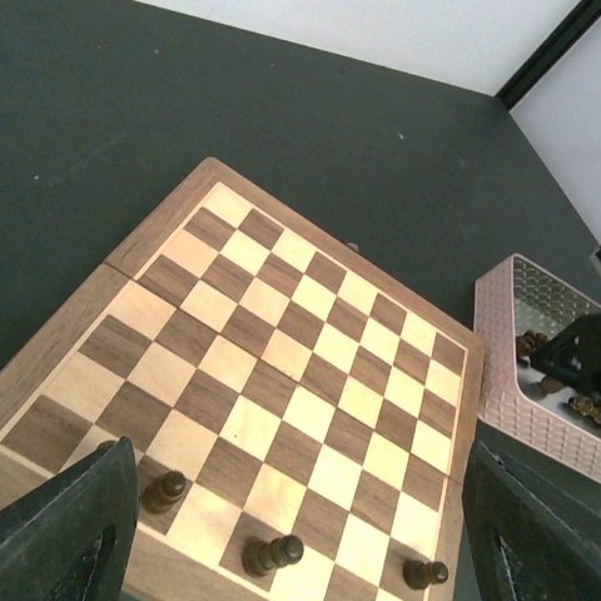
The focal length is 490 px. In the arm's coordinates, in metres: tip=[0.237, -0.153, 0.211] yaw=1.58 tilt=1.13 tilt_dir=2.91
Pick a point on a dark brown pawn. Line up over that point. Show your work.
Dark brown pawn: at (163, 493)
Going straight down, the gripper lands at: (129, 578)
Gap right in the image ≈ 0.003 m
Gap up in the image ≈ 0.031 m
Image right, in the arm's axes = (cos(yaw), sin(yaw)) = (cos(1.58), sin(1.58)) = (-0.009, 1.000)
Image up, in the arm's axes = (-sin(yaw), cos(yaw)) = (-1.000, -0.009)
Move = gap right × image right + gap up × image up = 0.003 × (-0.009, 1.000) + 0.031 × (-1.000, -0.009) = (-0.031, 0.003) m
Goal = tip + move = (0.237, -0.153) + (-0.031, 0.003) = (0.206, -0.150) m
Length of the move = √((-0.031)² + 0.003²) = 0.031 m
Already lined up (within 0.02 m)? 0.031 ≥ 0.02, so no
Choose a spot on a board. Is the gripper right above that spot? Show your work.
Board: at (263, 366)
Going straight down, the gripper lands at: (129, 578)
Gap right in the image ≈ 0.059 m
Gap up in the image ≈ 0.125 m
Image right, in the arm's axes = (cos(yaw), sin(yaw)) = (cos(1.58), sin(1.58)) = (-0.009, 1.000)
Image up, in the arm's axes = (-sin(yaw), cos(yaw)) = (-1.000, -0.009)
Move = gap right × image right + gap up × image up = 0.059 × (-0.009, 1.000) + 0.125 × (-1.000, -0.009) = (-0.126, 0.058) m
Goal = tip + move = (0.237, -0.153) + (-0.126, 0.058) = (0.111, -0.095) m
Length of the move = √((-0.126)² + 0.058²) = 0.139 m
Lined up (within 0.02 m)? 0.139 ≥ 0.02, so no
